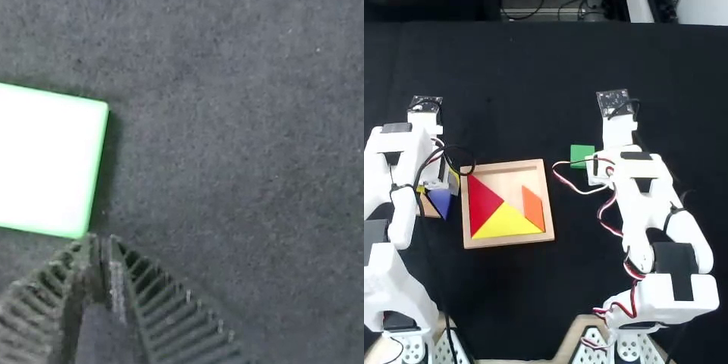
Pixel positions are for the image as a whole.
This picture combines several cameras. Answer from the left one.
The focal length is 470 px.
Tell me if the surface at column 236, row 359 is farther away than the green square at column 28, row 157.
No.

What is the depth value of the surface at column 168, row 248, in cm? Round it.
Roughly 13 centimeters from the viewpoint.

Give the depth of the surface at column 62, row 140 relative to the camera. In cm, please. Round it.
Its depth is about 12 centimeters.

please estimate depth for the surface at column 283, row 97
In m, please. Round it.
Close to 0.13 meters.

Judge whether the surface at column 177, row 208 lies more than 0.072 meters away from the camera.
Yes.

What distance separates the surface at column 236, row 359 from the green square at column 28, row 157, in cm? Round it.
The distance is about 7 centimeters.

